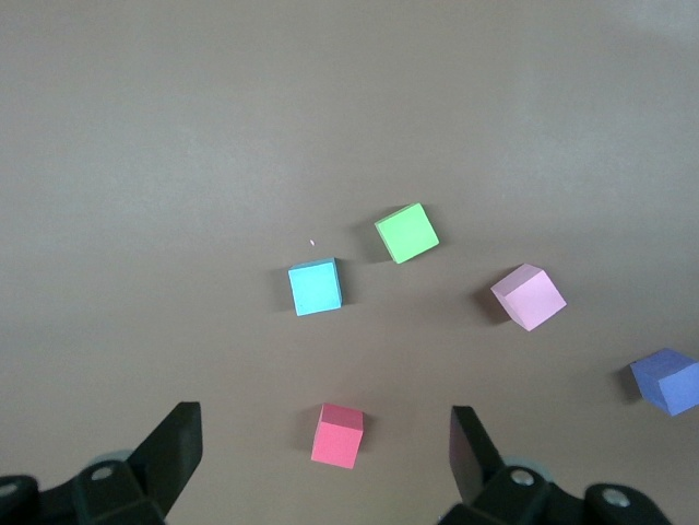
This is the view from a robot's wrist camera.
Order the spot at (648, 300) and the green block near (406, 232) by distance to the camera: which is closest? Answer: the green block near (406, 232)
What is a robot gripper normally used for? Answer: It is used for grasping and moving objects.
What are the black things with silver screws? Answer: The gripper's fingers
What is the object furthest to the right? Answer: It is a periwinkle-blue cube-shaped block.
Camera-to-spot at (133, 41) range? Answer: ~55.9 centimeters
